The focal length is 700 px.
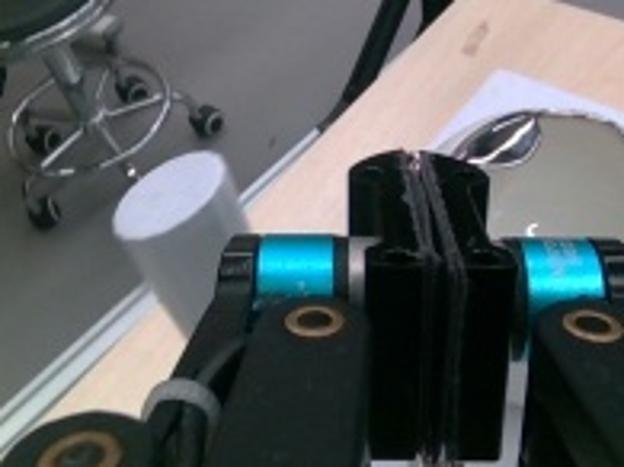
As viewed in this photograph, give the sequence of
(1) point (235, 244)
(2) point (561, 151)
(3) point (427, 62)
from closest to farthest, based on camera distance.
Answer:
1. (1) point (235, 244)
2. (2) point (561, 151)
3. (3) point (427, 62)

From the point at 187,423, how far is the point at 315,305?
18 millimetres

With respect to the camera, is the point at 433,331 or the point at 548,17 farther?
the point at 548,17

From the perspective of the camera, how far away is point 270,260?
3.50 inches

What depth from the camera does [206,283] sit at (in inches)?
4.35

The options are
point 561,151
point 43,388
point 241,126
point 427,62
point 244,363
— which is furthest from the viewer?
point 241,126

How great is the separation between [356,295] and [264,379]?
24 mm

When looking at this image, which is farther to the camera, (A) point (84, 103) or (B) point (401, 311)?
(A) point (84, 103)

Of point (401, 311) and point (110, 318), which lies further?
point (110, 318)

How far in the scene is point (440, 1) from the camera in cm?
137.3

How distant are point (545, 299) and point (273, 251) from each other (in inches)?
1.35

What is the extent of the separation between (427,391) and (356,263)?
18 millimetres

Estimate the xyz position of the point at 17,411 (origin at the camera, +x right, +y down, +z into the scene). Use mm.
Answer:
(-458, 276, 1131)

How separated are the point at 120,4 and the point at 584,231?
1683 millimetres

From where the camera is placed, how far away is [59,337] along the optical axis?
1.201 m

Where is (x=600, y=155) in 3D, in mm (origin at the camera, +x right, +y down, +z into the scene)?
(136, -37, 319)

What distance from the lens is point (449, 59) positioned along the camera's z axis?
0.534 meters

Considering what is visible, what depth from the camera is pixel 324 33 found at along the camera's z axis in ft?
5.187

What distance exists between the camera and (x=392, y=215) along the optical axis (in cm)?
9.6

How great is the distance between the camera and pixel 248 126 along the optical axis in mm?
1434

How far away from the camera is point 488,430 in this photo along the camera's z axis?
87mm

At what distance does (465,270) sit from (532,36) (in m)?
0.506

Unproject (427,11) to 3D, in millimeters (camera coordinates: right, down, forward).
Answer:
(242, -464, 1407)
